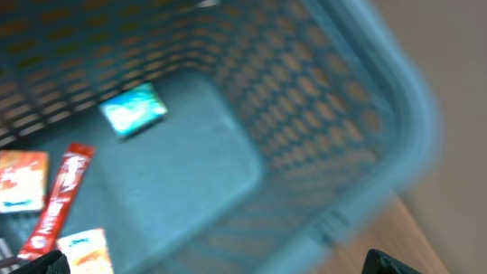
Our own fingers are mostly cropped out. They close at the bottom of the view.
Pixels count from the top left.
### Left/right offset of the basket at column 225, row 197 with respect to the end effector? No need to be exact. Reply in plain English.
Estimate: 14 mm to the right.

### Give the along-axis distance from the fingertip plane to the red bar-shaped wrapper. No need to be exact. Reply in plain English.
200 mm or so.

### For alignment with the red bar-shaped wrapper, what lateral step should the arm take? No need to be exact. Reply in plain English.
That's 212 mm to the left.

